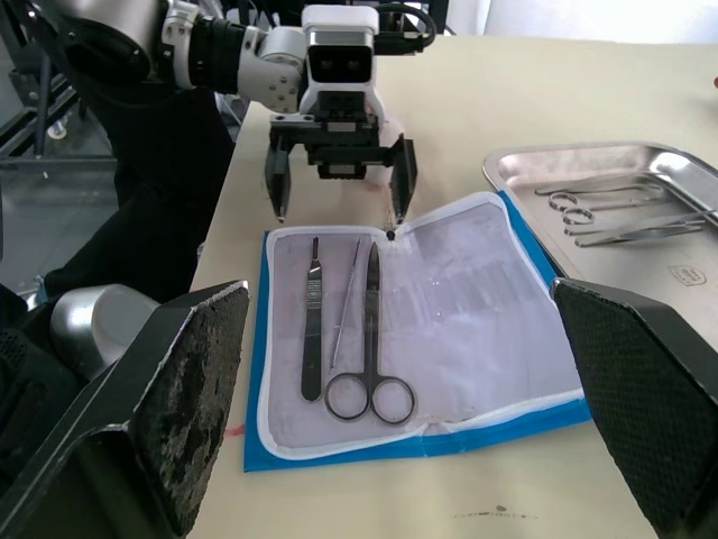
Input: Depth order question: does the point at (x=340, y=464) come after the point at (x=113, y=323) going away from the camera? True or false?
Output: false
Input: Does the point at (x=219, y=439) lie farther from the camera than the point at (x=230, y=486)? True or false?
Output: false
Input: Tell me how far into the scene the point at (x=632, y=394) sits, measured from the camera. [cm]
Output: 7.2
